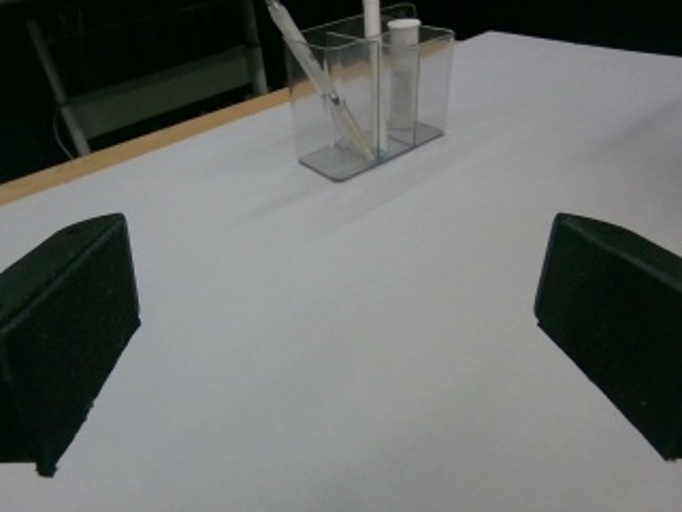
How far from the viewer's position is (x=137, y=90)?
65.91 inches

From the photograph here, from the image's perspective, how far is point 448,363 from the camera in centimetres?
22.7

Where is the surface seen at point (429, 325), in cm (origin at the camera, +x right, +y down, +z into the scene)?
(4.6, 3.6, 24.7)

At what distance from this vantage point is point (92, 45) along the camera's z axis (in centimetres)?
165.5

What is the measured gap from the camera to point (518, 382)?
21.7 cm

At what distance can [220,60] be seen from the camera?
172.7cm

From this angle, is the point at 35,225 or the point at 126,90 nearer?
the point at 35,225

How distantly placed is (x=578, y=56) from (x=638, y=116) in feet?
0.639

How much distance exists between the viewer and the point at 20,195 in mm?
432

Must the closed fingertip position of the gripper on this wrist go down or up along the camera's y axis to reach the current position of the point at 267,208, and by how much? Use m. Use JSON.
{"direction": "up", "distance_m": 0.038}

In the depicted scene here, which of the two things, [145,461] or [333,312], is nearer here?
[145,461]

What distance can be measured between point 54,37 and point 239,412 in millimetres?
1836

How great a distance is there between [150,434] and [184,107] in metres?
1.809

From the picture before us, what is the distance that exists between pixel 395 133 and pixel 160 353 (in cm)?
25.1

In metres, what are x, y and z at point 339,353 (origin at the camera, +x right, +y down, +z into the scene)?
(-0.001, 0.049, 0.235)

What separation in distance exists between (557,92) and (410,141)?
201mm

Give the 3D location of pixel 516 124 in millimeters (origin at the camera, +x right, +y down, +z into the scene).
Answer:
(160, -120, 436)

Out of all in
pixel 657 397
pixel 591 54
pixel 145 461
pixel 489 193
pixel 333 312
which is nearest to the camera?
pixel 657 397

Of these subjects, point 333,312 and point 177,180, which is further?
point 177,180

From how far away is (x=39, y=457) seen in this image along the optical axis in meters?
0.064

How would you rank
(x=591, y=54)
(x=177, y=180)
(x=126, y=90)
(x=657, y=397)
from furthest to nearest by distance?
(x=126, y=90) → (x=591, y=54) → (x=177, y=180) → (x=657, y=397)

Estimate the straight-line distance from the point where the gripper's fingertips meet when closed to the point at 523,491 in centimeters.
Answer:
12.8

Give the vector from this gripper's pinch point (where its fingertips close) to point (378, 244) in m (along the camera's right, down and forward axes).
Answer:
(0.023, -0.010, 0.193)

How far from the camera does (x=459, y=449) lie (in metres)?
0.193

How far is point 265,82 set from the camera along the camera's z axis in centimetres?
179.6

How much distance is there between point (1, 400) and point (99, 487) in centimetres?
15.5

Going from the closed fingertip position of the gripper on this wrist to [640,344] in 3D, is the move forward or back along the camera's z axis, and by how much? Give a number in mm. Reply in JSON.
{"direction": "back", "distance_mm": 34}
